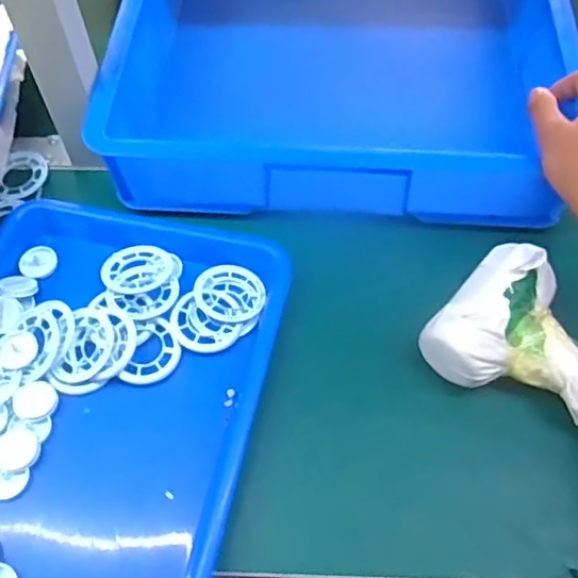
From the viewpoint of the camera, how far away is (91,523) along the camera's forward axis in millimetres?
449

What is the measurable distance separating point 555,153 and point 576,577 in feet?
0.965

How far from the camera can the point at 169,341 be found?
0.506m

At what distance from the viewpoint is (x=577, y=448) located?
0.473m

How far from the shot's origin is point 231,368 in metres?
0.497

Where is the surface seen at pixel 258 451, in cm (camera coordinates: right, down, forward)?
(-2.3, 12.0, 47.6)

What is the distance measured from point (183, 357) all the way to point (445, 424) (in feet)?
0.690

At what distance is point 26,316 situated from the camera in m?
0.506

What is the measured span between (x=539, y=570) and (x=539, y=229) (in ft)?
0.915

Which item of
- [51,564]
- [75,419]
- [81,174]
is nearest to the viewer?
[51,564]

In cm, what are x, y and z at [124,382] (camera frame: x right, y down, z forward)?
(-12.7, 7.2, 49.4)

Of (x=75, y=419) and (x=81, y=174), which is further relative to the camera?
(x=81, y=174)

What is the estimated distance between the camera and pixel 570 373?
1.500 ft

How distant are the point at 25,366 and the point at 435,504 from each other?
324mm

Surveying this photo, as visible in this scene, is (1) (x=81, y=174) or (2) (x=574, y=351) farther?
(1) (x=81, y=174)

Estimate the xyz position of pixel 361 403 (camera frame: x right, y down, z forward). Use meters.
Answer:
(0.057, 0.090, 0.505)

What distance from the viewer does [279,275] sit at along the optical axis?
0.528 meters

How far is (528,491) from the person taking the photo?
0.468m

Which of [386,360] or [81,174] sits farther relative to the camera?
[81,174]

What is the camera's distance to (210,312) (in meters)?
0.519

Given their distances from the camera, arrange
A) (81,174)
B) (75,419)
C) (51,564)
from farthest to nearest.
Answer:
1. (81,174)
2. (75,419)
3. (51,564)

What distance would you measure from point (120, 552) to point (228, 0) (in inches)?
24.01

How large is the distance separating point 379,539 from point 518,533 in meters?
0.097
